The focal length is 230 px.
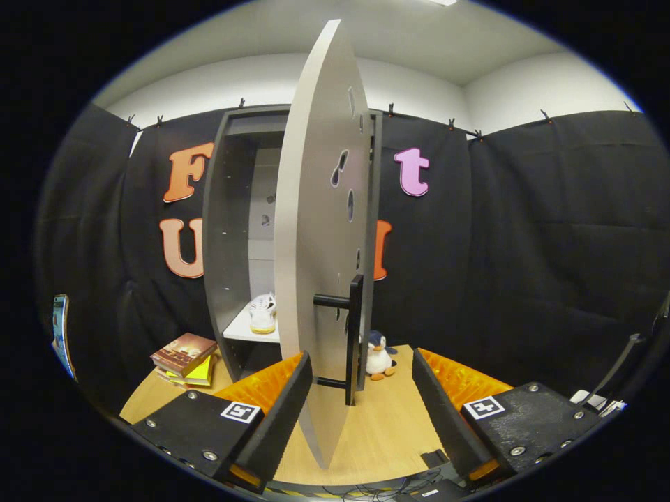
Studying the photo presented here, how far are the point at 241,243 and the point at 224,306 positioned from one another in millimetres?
240

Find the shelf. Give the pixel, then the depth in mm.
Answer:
(243, 330), 504 mm

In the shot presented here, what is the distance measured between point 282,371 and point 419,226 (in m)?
1.00

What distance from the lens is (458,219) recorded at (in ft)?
3.28

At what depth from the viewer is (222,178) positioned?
48.3cm

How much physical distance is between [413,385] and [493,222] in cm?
89.9

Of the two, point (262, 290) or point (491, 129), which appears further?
point (491, 129)

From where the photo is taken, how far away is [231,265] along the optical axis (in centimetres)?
58.5

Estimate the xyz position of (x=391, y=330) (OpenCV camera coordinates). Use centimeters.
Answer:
(27.9, 45.8, 106.1)

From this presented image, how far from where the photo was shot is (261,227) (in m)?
0.74

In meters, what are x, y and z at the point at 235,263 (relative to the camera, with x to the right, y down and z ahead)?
(-0.289, 0.037, 0.618)

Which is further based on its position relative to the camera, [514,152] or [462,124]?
[462,124]

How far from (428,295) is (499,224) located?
0.53 m

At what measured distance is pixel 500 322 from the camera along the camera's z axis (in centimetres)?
79.9

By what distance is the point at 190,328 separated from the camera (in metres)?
0.86

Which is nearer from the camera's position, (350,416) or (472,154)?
(350,416)

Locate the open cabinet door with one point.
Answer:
[318,229]

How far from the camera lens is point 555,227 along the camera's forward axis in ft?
1.82

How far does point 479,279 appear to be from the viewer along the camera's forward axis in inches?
37.91
